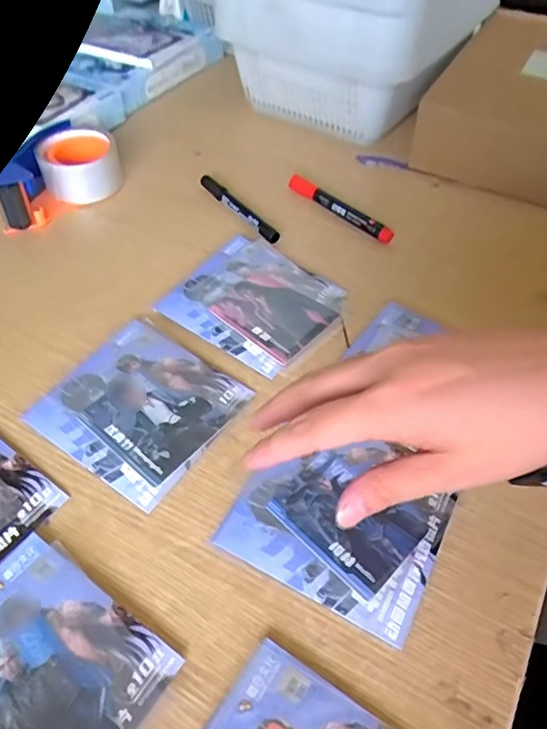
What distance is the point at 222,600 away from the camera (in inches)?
14.13

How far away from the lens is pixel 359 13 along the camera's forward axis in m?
0.568

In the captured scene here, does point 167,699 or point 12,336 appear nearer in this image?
point 167,699

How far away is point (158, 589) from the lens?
36.2cm

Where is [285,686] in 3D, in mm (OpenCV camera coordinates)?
(7, 186, 322)

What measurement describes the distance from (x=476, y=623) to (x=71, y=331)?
39.8 cm

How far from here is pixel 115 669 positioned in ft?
1.068

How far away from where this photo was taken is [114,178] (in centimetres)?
65.1

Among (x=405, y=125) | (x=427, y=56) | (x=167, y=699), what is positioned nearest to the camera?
(x=167, y=699)

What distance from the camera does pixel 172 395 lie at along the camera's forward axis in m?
0.452

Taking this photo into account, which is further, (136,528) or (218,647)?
(136,528)

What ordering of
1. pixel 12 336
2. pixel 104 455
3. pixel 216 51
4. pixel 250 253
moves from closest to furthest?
pixel 104 455
pixel 12 336
pixel 250 253
pixel 216 51

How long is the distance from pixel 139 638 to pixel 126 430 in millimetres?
152

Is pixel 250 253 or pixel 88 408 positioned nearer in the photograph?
pixel 88 408

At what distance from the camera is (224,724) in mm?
308

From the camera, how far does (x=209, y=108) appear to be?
75.6 cm

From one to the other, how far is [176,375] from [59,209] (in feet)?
0.950

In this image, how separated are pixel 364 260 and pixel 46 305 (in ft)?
1.043

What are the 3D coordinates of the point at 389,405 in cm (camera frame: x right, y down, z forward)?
(5.5, 2.0, 26.6)

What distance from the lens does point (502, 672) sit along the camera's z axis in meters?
0.333

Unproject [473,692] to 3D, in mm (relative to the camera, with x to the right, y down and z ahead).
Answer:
(117, 192, 326)

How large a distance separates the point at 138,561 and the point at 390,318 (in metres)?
0.293

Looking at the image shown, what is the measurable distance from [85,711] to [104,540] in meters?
0.103
